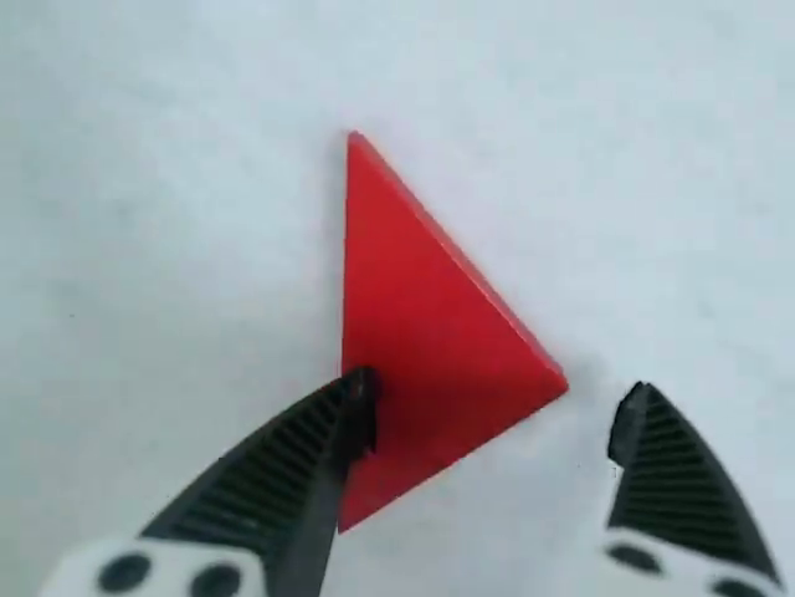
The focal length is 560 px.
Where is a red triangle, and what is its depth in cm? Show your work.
Position in the image: (465, 372)
Edges: (343, 331), (530, 334)
Size in the image = √((530 − 343)² + (334 − 331)²) = 187 px
Actual size ≈ 4.0 cm
Depth = focal length × actual size / size in the image = 560 × 4.0 / 187 = 12.0 cm
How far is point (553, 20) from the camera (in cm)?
9.3
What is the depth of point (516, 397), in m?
0.120
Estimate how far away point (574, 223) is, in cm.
10.9
